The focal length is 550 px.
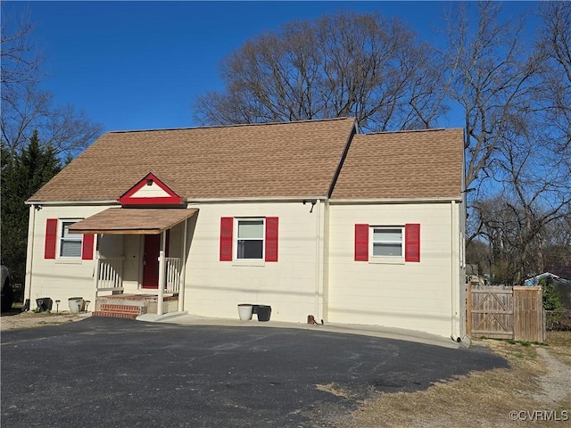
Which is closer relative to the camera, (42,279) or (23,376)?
(23,376)

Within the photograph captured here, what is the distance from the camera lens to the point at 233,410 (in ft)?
20.4

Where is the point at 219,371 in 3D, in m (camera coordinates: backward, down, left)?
(-8.18, 2.36, 0.99)

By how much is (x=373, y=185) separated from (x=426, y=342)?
4.91m

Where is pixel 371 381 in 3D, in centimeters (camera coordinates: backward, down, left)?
(-806, 247, -127)

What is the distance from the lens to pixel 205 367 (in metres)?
8.41

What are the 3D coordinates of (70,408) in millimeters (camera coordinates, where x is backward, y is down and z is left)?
(-6141, 2190, 2411)

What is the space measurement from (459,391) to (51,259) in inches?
540

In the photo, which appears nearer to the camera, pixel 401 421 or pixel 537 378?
pixel 401 421

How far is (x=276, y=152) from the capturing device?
59.2 feet

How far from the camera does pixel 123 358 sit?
9.09m

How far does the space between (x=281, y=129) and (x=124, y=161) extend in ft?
18.6

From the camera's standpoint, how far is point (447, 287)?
47.0ft

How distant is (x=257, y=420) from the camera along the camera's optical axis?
593cm

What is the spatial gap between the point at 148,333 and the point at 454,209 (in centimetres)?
830

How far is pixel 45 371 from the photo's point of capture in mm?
8039

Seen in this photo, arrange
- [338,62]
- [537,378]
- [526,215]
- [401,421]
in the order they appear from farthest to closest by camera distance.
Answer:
[338,62] > [526,215] > [537,378] > [401,421]

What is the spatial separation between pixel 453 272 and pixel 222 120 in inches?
1028

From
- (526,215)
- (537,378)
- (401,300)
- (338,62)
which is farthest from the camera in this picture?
(338,62)

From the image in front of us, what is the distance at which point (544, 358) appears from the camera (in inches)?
516

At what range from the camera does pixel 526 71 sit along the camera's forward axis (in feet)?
96.4

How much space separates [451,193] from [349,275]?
357 centimetres

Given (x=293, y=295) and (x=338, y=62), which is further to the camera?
(x=338, y=62)
